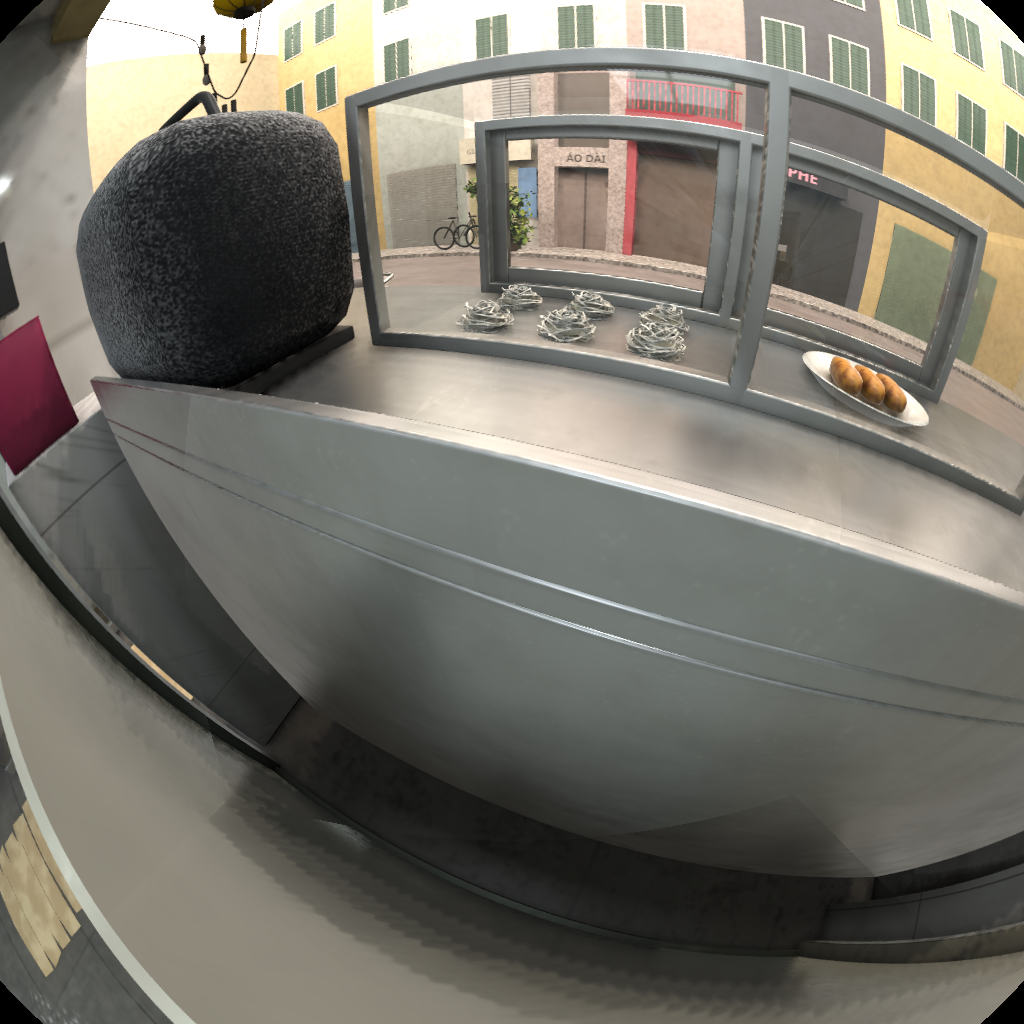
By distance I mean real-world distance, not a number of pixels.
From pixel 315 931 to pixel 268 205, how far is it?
0.608 m

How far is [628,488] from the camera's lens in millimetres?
148

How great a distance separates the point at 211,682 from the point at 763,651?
1.157 m

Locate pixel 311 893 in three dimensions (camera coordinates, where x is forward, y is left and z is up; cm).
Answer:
(23.6, 18.3, -34.8)

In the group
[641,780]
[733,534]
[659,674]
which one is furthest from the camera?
[641,780]

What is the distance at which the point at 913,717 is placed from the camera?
0.150 meters

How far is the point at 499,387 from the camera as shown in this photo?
1.205 feet

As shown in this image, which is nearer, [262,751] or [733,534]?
[733,534]

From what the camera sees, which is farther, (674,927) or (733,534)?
(674,927)

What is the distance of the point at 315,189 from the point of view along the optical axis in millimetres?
315

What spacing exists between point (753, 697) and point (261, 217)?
54.3cm

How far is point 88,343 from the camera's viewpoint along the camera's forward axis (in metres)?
1.073

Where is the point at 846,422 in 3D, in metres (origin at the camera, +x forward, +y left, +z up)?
(0.301, -0.316, 0.085)

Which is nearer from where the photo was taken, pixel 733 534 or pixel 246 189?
pixel 733 534

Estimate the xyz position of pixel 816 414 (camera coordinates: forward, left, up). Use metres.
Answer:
(0.313, -0.285, 0.091)

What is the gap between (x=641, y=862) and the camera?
806 mm

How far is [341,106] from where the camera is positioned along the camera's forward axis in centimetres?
786.8

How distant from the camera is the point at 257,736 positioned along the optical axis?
3.238 feet

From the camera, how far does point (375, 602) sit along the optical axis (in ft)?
1.003

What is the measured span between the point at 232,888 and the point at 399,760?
102.9cm

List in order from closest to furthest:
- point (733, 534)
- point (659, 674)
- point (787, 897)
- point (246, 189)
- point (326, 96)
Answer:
point (733, 534) < point (659, 674) < point (246, 189) < point (787, 897) < point (326, 96)

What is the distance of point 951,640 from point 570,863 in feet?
3.678

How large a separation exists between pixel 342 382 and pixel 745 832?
0.764 m
